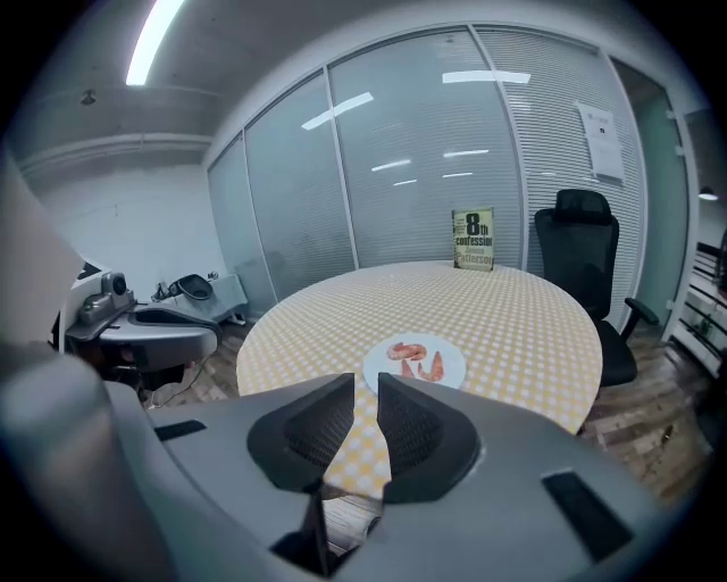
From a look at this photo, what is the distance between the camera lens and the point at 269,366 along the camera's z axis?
29.0cm

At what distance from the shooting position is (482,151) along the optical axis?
67.1cm

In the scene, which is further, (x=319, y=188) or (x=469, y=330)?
(x=319, y=188)

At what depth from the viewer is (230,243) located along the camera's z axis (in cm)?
183.1

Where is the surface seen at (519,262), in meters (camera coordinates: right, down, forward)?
(0.900, -0.163, 0.793)

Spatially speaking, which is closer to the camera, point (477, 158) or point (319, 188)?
point (477, 158)

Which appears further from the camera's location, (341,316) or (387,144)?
(387,144)

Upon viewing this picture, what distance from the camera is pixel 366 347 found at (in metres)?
0.314

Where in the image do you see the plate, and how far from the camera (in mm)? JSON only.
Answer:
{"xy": [452, 371], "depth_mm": 212}

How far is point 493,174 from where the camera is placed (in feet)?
2.280

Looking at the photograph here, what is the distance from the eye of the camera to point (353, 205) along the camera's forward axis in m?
1.082

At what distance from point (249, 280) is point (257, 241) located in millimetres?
574

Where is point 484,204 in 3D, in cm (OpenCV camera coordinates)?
(65.8, -47.4, 77.6)

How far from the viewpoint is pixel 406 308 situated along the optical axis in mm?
438

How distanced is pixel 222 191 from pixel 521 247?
9.736 feet

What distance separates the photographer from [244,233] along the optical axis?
1.632 metres

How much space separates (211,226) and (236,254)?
693 mm

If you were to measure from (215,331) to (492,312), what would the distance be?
1.559 feet
